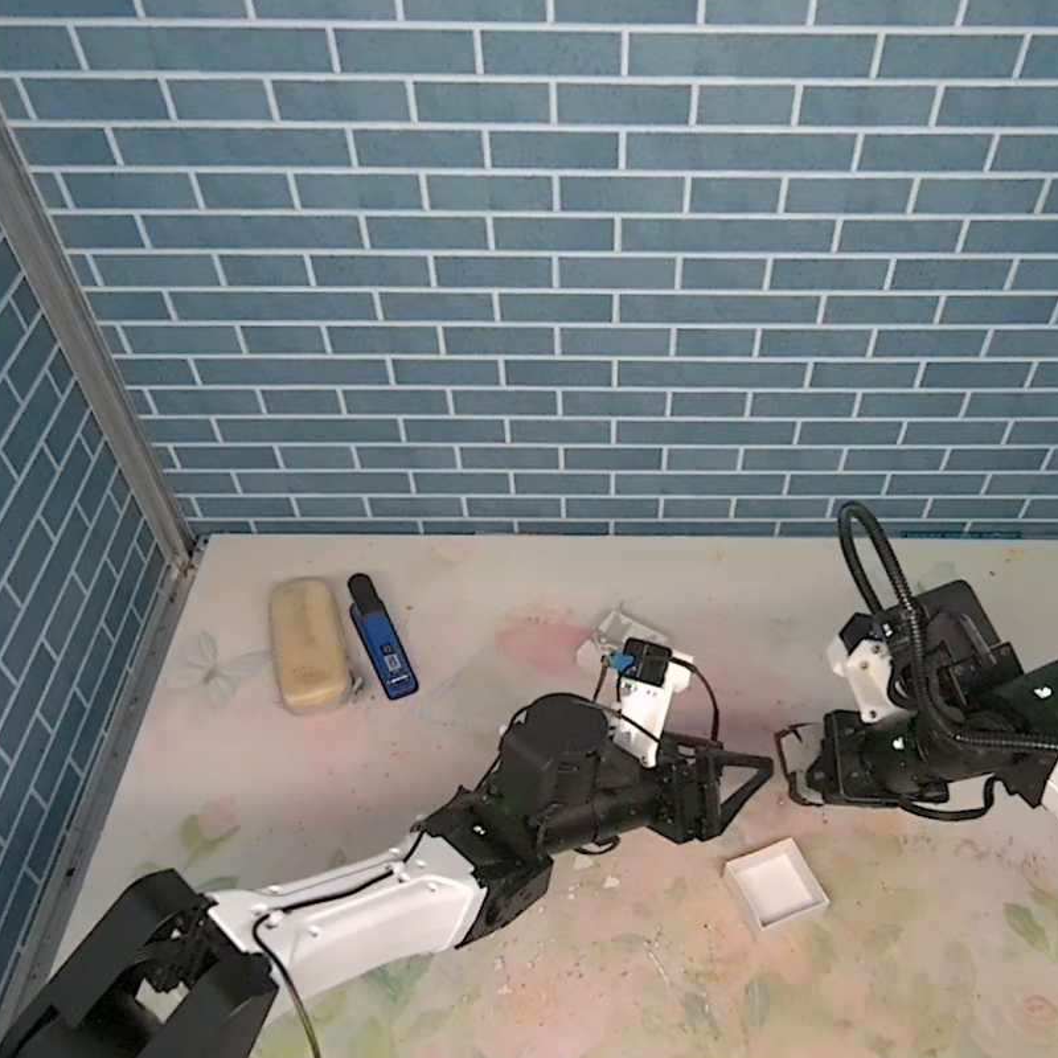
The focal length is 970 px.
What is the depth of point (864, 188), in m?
0.923
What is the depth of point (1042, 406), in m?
1.121
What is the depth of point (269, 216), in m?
0.939
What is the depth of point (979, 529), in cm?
127.3
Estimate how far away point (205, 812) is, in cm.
99.3
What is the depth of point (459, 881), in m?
0.604
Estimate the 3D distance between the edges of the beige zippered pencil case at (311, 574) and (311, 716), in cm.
17.9
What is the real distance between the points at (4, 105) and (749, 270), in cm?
69.7
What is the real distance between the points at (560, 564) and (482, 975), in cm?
52.5
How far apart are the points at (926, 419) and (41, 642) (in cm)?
98.9
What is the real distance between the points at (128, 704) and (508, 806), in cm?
68.2
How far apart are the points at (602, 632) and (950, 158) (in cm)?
58.1
